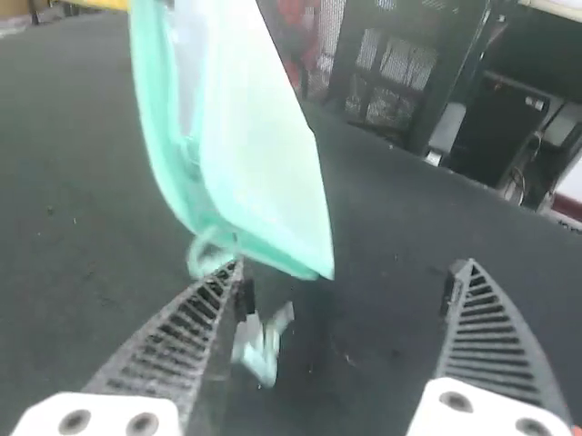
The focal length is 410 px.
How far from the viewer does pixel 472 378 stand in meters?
0.086

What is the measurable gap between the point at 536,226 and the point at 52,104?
0.549m

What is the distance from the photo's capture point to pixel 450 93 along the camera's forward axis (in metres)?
0.577

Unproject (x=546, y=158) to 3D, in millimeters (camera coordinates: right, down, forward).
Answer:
(1027, -217, 1638)

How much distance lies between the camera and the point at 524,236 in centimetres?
41.3

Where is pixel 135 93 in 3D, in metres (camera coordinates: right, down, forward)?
(-0.190, -0.150, 0.515)

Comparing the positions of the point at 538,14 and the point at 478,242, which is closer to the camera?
the point at 478,242

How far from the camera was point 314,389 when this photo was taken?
0.914 feet

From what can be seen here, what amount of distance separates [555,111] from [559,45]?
0.899ft

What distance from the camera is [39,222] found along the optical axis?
0.349m

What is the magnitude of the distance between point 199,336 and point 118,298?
9.43 inches

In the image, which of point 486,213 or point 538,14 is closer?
point 486,213

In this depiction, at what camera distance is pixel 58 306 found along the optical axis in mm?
298

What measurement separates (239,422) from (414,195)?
0.287 meters

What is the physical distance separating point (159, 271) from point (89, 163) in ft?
0.522

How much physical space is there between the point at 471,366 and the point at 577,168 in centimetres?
181.0

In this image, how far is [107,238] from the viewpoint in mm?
346

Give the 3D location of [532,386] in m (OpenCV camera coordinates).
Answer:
(0.049, 0.034, 0.081)

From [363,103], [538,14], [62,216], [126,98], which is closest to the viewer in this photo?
[62,216]

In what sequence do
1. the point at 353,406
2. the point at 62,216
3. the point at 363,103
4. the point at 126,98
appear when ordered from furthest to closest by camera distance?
the point at 363,103
the point at 126,98
the point at 62,216
the point at 353,406

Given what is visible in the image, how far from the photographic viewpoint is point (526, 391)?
0.081 metres

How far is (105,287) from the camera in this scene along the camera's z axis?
31.3cm
